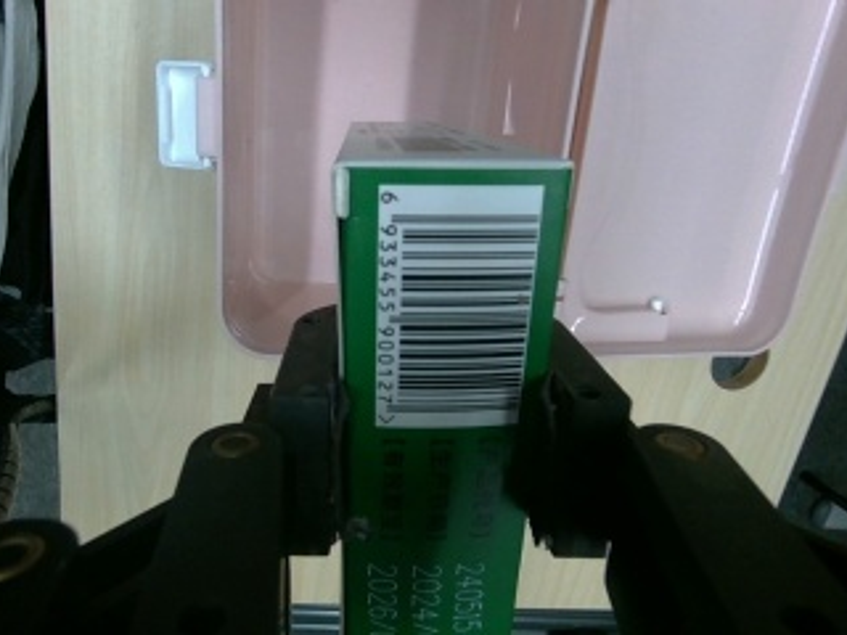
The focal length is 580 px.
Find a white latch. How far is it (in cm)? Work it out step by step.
Position in the image: (183, 88)
Edges: (185, 62), (185, 168)
Size in pixels = 168 − 62 = 106 px
Physical size ≈ 4.6 cm
Distance = focal length × physical size / size in pixels = 580 × 4.6 / 106 = 25.2 cm
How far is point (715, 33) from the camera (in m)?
0.300
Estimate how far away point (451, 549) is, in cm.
9.1
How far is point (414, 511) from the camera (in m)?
0.089
